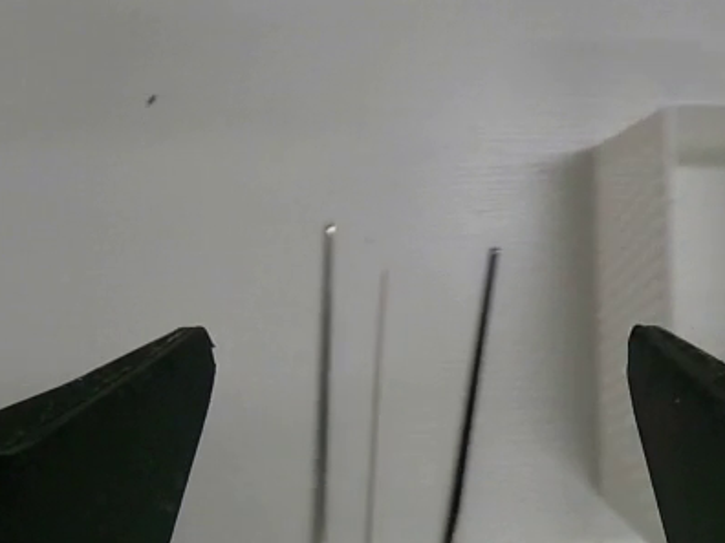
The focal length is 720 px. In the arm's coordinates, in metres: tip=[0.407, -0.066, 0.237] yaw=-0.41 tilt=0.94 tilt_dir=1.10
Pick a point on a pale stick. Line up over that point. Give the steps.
Pale stick: pixel (374, 457)
Where the gripper would land: (393, 315)
Offset right in the picture ≈ -0.010 m
Offset up in the picture ≈ -0.075 m
Picture right, in the arm's axes = (cos(yaw), sin(yaw)) = (cos(-0.41), sin(-0.41)) = (0.917, -0.399)
Picture up, in the arm's axes = (-sin(yaw), cos(yaw)) = (0.399, 0.917)
Move = offset right × picture right + offset up × picture up = -0.010 × (0.917, -0.399) + (-0.075) × (0.399, 0.917) = (-0.039, -0.065) m
New position = tip + move = (0.407, -0.066) + (-0.039, -0.065) = (0.368, -0.131) m
Distance to move = √((-0.039)² + (-0.065)²) = 0.076 m
Lined up to begin with (within 0.02 m)? 0.076 ≥ 0.02, so no
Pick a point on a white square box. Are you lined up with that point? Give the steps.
White square box: pixel (636, 308)
Where the gripper would land: (393, 315)
Offset right in the picture ≈ 0.114 m
Offset up in the picture ≈ 0.005 m
Picture right, in the arm's axes = (cos(yaw), sin(yaw)) = (cos(-0.41), sin(-0.41)) = (0.917, -0.399)
Picture up, in the arm's axes = (-sin(yaw), cos(yaw)) = (0.399, 0.917)
Move = offset right × picture right + offset up × picture up = 0.114 × (0.917, -0.399) + 0.005 × (0.399, 0.917) = (0.107, -0.041) m
New position = tip + move = (0.407, -0.066) + (0.107, -0.041) = (0.514, -0.107) m
Distance to move = √(0.107² + (-0.041)²) = 0.115 m
Lined up (within 0.02 m)? 0.115 ≥ 0.02, so no
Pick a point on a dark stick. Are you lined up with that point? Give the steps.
Dark stick: pixel (462, 463)
Where the gripper would land: (393, 315)
Offset right in the picture ≈ 0.037 m
Offset up in the picture ≈ -0.080 m
Picture right, in the arm's axes = (cos(yaw), sin(yaw)) = (cos(-0.41), sin(-0.41)) = (0.917, -0.399)
Picture up, in the arm's axes = (-sin(yaw), cos(yaw)) = (0.399, 0.917)
Move = offset right × picture right + offset up × picture up = 0.037 × (0.917, -0.399) + (-0.080) × (0.399, 0.917) = (0.002, -0.088) m
New position = tip + move = (0.407, -0.066) + (0.002, -0.088) = (0.409, -0.154) m
Distance to move = √(0.002² + (-0.088)²) = 0.088 m
Lined up (within 0.02 m)? 0.088 ≥ 0.02, so no
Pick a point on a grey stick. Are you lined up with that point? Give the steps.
Grey stick: pixel (323, 439)
Where the gripper would land: (393, 315)
Offset right in the picture ≈ -0.037 m
Offset up in the picture ≈ -0.065 m
Picture right, in the arm's axes = (cos(yaw), sin(yaw)) = (cos(-0.41), sin(-0.41)) = (0.917, -0.399)
Picture up, in the arm's axes = (-sin(yaw), cos(yaw)) = (0.399, 0.917)
Move = offset right × picture right + offset up × picture up = -0.037 × (0.917, -0.399) + (-0.065) × (0.399, 0.917) = (-0.060, -0.045) m
New position = tip + move = (0.407, -0.066) + (-0.060, -0.045) = (0.347, -0.111) m
Distance to move = √((-0.060)² + (-0.045)²) = 0.075 m
Lined up (within 0.02 m)? 0.075 ≥ 0.02, so no
